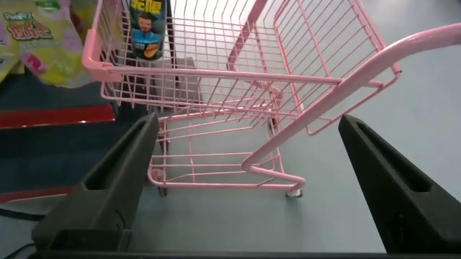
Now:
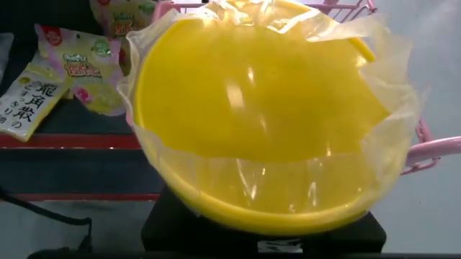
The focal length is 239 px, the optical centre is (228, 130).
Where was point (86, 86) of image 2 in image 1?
[36, 52]
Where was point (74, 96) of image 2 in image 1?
[25, 68]
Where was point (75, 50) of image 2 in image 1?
[18, 8]
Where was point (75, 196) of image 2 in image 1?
[44, 190]
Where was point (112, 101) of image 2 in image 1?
[70, 69]
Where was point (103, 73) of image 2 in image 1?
[54, 33]
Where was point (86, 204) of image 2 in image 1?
[58, 199]
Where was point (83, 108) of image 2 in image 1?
[38, 82]
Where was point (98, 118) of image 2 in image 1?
[57, 91]
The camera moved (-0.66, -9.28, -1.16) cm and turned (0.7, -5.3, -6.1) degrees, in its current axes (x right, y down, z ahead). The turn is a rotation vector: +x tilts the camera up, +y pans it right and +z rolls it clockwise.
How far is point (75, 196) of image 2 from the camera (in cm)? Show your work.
Same point in image 1: (44, 190)
Lens distortion: small
Without the rotation = (44, 190) rotated by (-0.7, 5.3, 6.1) degrees = (72, 172)
Parallax in y = 172 - 196 = -24 px
Pixels from centre = 172 - 130 = 42 px
Depth = (focal length · move down - pixels from centre · move ahead) / parallax = (239 · (-9.28) - 42 · (-1.16)) / (-24) = (-2217.92 - (-48.72)) / (-24) = -2169.2 / (-24) = 90.4 cm
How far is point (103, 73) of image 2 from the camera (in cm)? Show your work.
Same point in image 1: (54, 33)
Lens distortion: small
Without the rotation = (54, 33) rotated by (-0.7, 5.3, 6.1) degrees = (97, 26)
Parallax in y = 26 - 73 = -47 px
Pixels from centre = 26 - 130 = -104 px
Depth = (focal length · move down - pixels from centre · move ahead) / parallax = (239 · (-9.28) - (-104) · (-1.16)) / (-47) = (-2217.92 - 120.64) / (-47) = -2338.56 / (-47) = 49.8 cm
